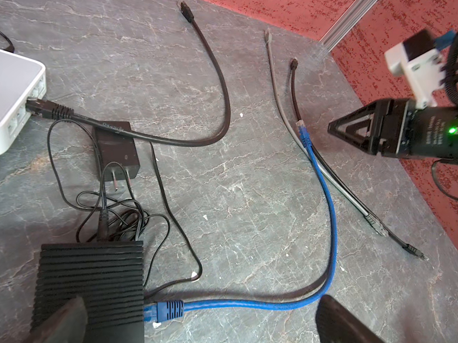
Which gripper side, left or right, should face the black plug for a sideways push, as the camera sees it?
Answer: left
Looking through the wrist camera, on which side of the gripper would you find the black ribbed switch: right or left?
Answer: left
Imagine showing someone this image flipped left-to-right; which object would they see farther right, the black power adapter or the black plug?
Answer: the black plug
